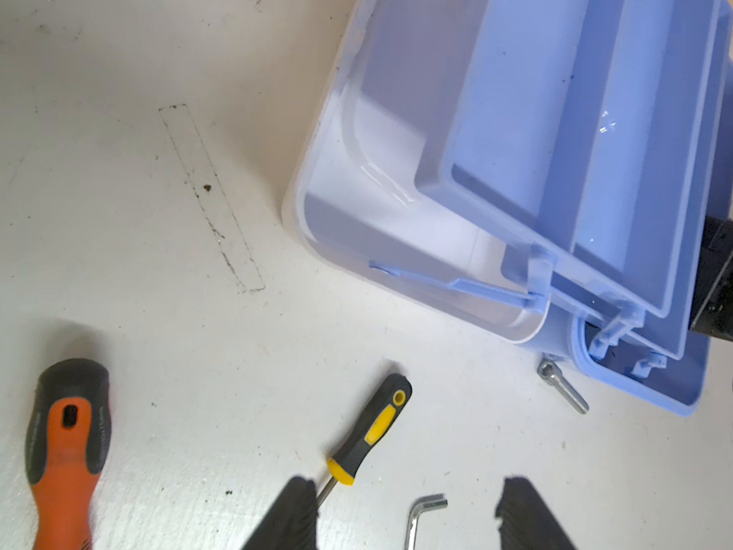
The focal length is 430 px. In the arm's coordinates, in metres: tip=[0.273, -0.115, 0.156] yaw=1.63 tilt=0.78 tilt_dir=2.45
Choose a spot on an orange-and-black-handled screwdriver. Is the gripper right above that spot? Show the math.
Orange-and-black-handled screwdriver: at (68, 433)
Going straight down, the gripper lands at: (238, 386)
Offset right in the image ≈ -0.064 m
Offset up in the image ≈ -0.004 m
Image right, in the arm's axes = (cos(yaw), sin(yaw)) = (cos(1.63), sin(1.63)) = (-0.059, 0.998)
Image up, in the arm's axes = (-sin(yaw), cos(yaw)) = (-0.998, -0.059)
Move = offset right × image right + offset up × image up = -0.064 × (-0.059, 0.998) + (-0.004) × (-0.998, -0.059) = (0.008, -0.064) m
New position = tip + move = (0.273, -0.115) + (0.008, -0.064) = (0.281, -0.179) m
Distance to move = √(0.008² + (-0.064)²) = 0.064 m
Lined up (within 0.02 m)? 0.064 ≥ 0.02, so no
